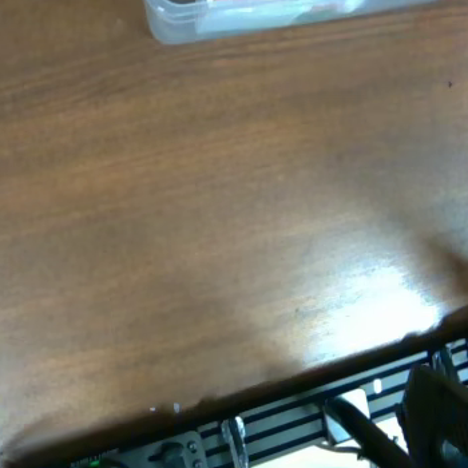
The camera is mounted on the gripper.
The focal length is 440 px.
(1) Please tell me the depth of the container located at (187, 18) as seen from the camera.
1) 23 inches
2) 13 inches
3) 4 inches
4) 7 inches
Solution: 2
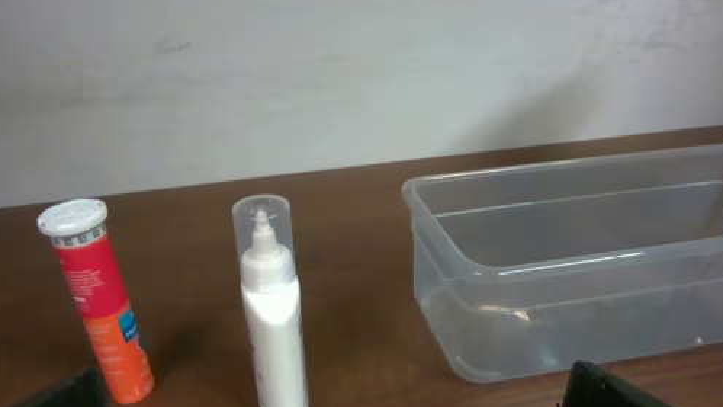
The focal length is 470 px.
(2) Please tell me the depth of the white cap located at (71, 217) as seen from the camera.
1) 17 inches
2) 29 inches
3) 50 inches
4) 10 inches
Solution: 4
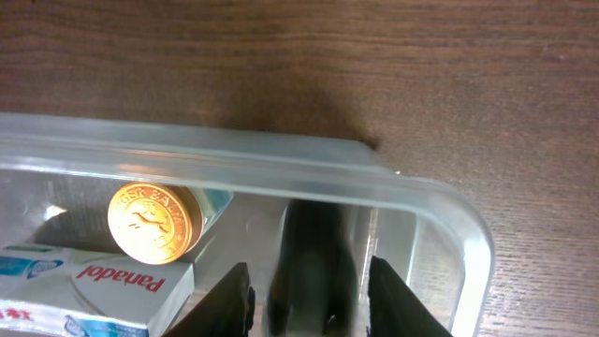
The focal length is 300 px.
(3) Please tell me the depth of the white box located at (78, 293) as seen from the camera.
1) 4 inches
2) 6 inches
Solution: 2
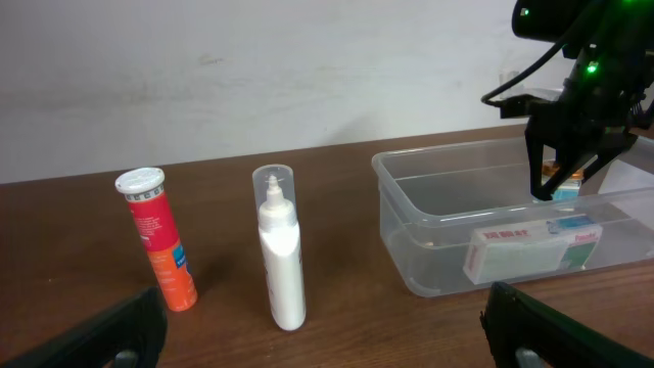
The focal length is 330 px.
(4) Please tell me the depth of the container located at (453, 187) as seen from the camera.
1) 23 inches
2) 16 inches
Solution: 2
